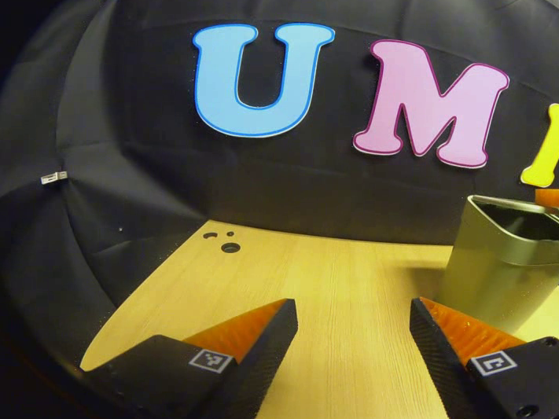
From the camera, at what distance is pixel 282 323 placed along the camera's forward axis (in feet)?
0.408

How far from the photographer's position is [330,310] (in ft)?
1.487

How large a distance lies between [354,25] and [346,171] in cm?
36.9

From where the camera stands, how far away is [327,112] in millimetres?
470

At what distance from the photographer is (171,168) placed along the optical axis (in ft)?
2.037

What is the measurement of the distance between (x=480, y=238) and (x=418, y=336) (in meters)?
0.290

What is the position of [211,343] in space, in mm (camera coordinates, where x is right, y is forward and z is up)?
(-36, 98, -69)

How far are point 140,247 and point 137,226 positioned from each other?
7.7 centimetres

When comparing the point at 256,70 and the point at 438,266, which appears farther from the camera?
the point at 438,266

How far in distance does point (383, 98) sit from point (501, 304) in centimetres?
48.8

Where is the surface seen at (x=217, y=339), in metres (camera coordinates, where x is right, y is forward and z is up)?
(-0.034, 0.103, -0.068)

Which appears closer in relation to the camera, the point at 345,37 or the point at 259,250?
the point at 345,37

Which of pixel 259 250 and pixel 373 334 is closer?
pixel 373 334

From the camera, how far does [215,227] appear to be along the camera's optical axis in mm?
764

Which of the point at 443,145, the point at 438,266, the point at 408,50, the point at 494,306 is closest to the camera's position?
the point at 494,306

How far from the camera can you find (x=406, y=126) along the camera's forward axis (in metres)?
0.445

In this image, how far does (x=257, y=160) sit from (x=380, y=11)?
0.465m

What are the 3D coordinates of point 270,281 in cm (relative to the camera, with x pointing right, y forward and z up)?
(-2.8, 54.5, -18.0)

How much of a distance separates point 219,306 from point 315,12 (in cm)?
68.8

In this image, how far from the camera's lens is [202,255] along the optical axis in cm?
62.3

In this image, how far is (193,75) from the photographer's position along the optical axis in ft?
1.537

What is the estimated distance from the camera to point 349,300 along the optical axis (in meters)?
0.477

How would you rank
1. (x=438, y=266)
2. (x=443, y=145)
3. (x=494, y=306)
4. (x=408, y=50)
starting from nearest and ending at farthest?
1. (x=494, y=306)
2. (x=408, y=50)
3. (x=443, y=145)
4. (x=438, y=266)
